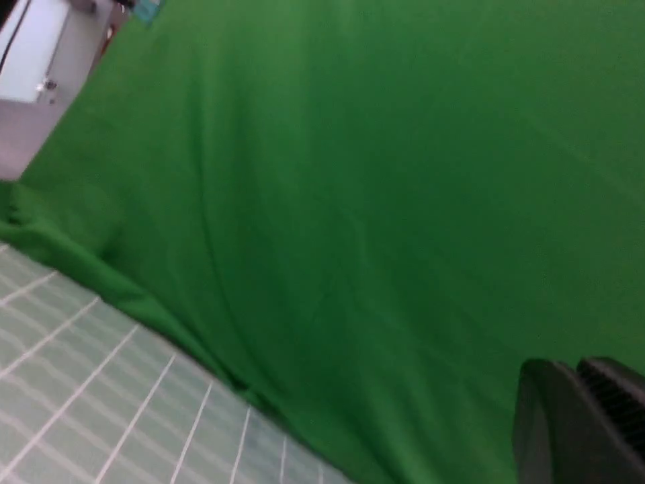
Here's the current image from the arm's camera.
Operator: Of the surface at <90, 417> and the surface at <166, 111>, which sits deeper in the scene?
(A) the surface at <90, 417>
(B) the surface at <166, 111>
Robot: (B)
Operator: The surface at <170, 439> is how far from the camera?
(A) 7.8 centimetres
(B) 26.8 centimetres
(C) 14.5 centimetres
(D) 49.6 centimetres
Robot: (D)
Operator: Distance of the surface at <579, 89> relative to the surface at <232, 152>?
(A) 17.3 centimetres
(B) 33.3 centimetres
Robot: (B)
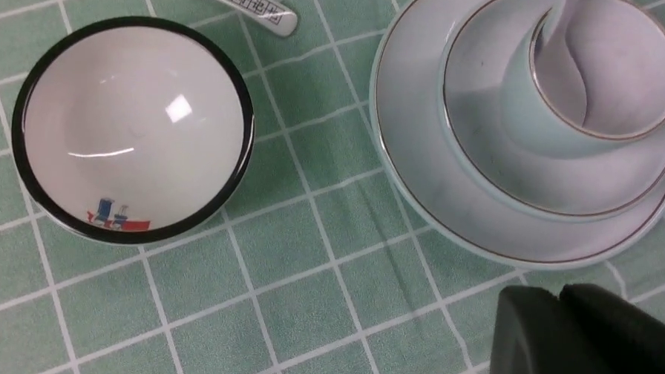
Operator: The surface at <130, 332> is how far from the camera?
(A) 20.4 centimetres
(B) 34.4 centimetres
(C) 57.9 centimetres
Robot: (B)
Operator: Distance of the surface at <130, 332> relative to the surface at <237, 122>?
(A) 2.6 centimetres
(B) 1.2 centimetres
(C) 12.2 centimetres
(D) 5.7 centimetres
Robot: (C)
